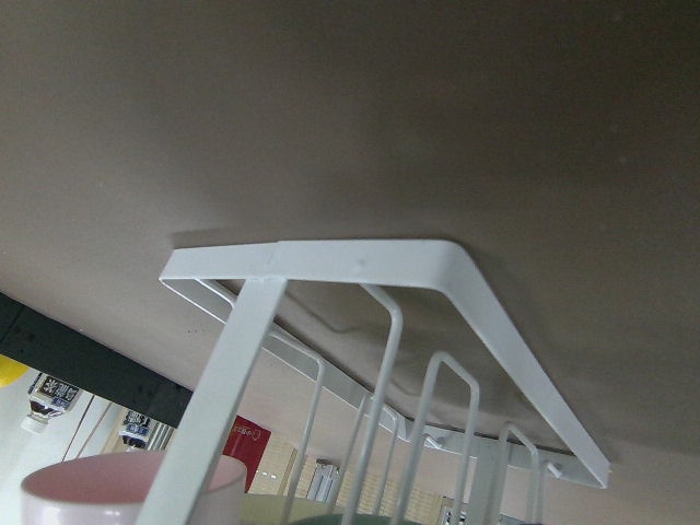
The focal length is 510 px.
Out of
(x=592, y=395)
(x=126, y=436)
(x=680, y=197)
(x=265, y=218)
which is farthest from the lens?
(x=126, y=436)

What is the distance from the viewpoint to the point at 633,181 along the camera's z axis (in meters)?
0.10

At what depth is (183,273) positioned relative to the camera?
193 millimetres

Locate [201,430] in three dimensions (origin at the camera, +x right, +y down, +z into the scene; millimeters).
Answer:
(-43, 47, 145)

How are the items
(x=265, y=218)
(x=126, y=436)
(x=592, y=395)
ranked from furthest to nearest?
(x=126, y=436), (x=592, y=395), (x=265, y=218)

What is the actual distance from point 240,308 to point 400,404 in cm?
19.0

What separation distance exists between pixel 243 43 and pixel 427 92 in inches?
1.44

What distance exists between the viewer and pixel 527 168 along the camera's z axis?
0.10 metres

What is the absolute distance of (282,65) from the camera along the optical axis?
0.10m

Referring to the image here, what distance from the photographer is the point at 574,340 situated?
0.16 meters

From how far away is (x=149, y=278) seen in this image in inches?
10.26

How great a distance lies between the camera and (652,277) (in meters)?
0.12

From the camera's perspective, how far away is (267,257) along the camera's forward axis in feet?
0.56

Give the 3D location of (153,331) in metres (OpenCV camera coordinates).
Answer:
(-0.147, 0.050, 0.380)

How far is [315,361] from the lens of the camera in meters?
0.28

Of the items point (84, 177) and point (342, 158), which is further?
point (84, 177)

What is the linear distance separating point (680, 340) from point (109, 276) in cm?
26.6

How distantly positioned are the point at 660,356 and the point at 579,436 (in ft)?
0.32

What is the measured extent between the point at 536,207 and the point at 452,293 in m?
0.03

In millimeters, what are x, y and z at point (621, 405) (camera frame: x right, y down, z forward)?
(106, 55, 198)

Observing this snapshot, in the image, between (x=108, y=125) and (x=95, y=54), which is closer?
(x=95, y=54)

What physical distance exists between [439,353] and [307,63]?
0.368 feet

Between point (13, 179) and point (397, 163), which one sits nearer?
point (397, 163)
